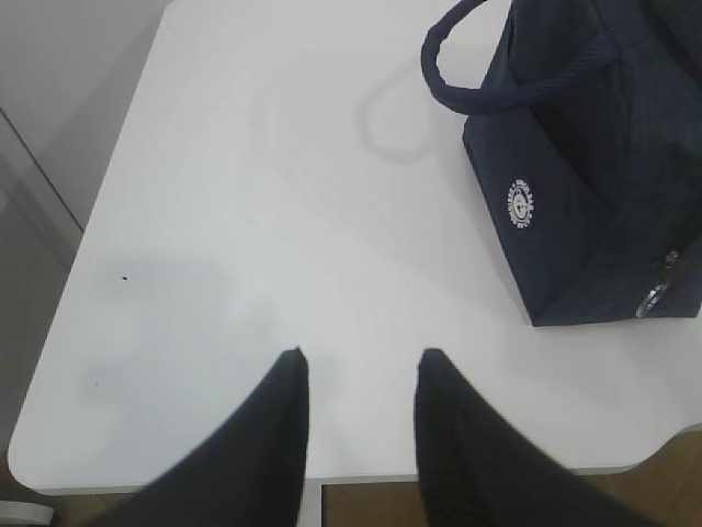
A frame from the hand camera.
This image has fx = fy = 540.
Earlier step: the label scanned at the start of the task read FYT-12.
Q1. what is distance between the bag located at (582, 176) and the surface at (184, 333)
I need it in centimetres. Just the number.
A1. 28.2

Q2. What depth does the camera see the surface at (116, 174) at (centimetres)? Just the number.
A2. 49.5

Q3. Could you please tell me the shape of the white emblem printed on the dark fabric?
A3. The emblem is round.

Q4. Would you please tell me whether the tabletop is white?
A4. Yes, it is white.

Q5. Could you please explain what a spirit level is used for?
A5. A spirit level is used to check whether a surface is perfectly horizontal or vertical.

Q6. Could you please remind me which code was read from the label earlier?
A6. The code read from the label was FYT-12.

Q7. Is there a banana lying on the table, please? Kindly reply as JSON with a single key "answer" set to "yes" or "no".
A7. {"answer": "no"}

